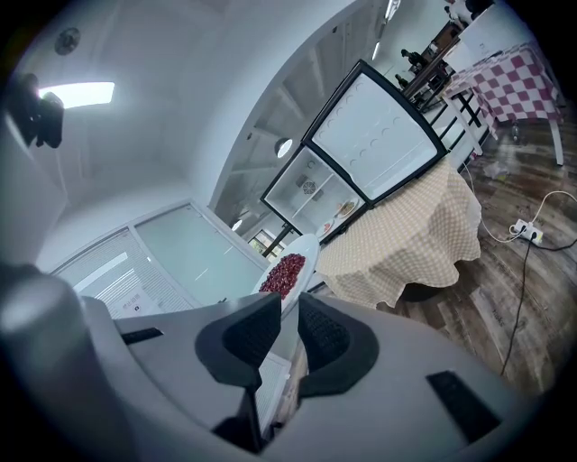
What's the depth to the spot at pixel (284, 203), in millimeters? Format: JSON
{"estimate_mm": 906}
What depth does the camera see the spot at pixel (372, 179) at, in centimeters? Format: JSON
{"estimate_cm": 51.7}
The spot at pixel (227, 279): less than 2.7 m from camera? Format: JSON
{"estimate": true}
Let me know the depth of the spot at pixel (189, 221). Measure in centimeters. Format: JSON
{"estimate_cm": 168.4}
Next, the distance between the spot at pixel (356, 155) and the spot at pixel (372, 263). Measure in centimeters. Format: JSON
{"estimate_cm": 43.1}
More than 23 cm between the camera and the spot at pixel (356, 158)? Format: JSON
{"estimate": true}
